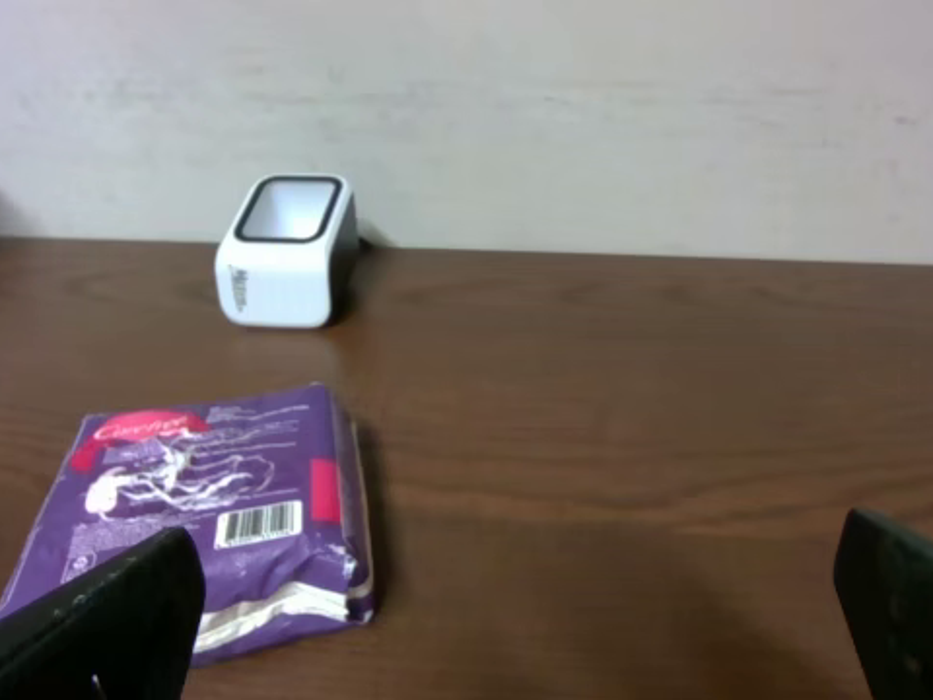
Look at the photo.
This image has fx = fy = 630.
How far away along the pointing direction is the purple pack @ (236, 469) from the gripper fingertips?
5.9 inches.
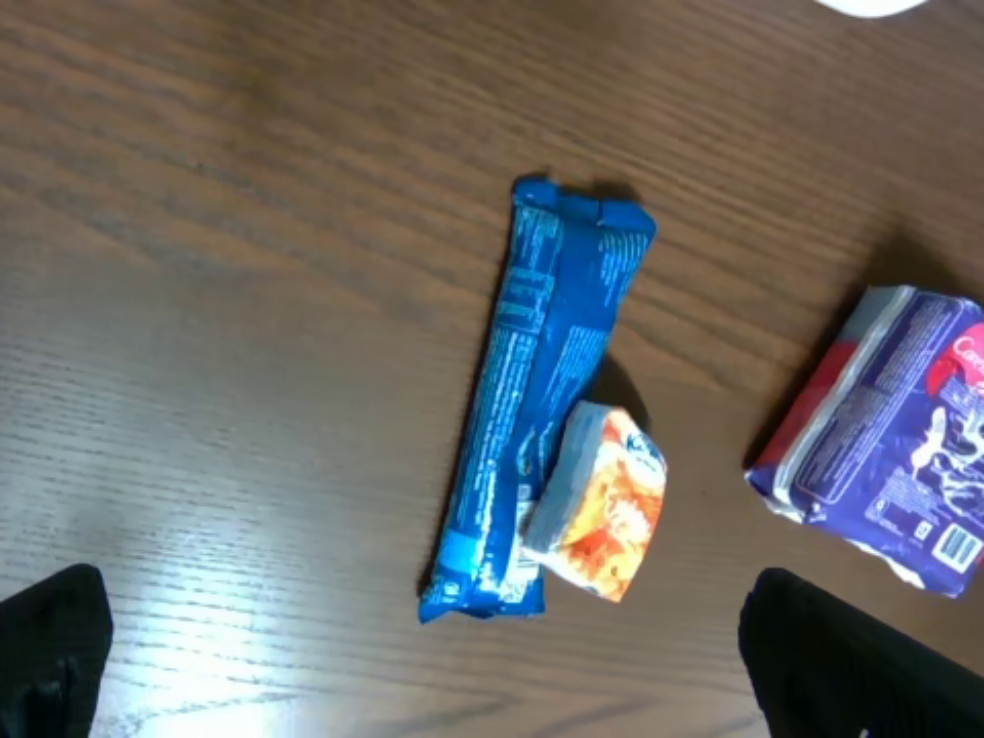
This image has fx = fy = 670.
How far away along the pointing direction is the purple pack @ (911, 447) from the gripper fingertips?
7.3 inches.
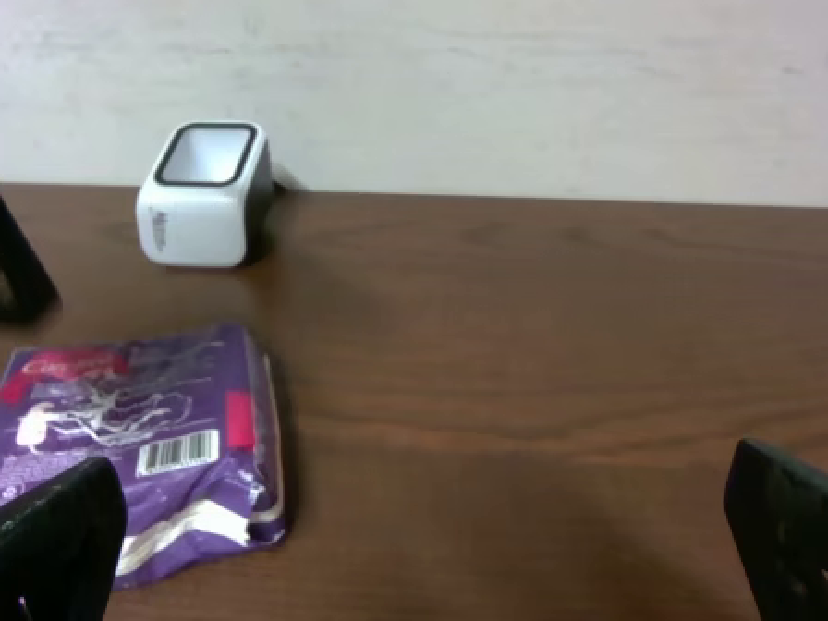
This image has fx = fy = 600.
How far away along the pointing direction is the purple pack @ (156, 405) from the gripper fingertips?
5.8 inches.
